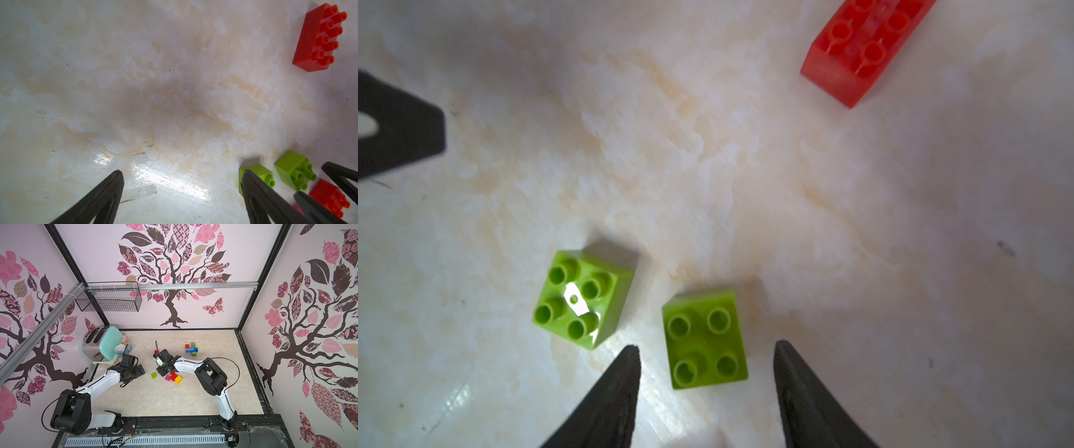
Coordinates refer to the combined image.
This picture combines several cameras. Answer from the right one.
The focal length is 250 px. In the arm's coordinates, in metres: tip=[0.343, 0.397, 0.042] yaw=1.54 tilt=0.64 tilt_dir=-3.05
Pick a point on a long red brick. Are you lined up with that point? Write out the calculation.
Long red brick: pixel (861, 50)
Where the gripper would land if it went straight down: (708, 354)
Error right in the image ≈ 0.065 m
Error up in the image ≈ 0.119 m
Image right, in the arm's axes = (cos(yaw), sin(yaw)) = (cos(1.54), sin(1.54)) = (0.031, 1.000)
Image up, in the arm's axes = (-sin(yaw), cos(yaw)) = (-1.000, 0.031)
Move = error right × image right + error up × image up = 0.065 × (0.031, 1.000) + 0.119 × (-1.000, 0.031) = (-0.117, 0.069) m
Target = tip + move = (0.343, 0.397) + (-0.117, 0.069) = (0.226, 0.466) m
Length of the move = √((-0.117)² + 0.069²) = 0.136 m
Lined up (within 0.02 m)? 0.136 ≥ 0.02, so no
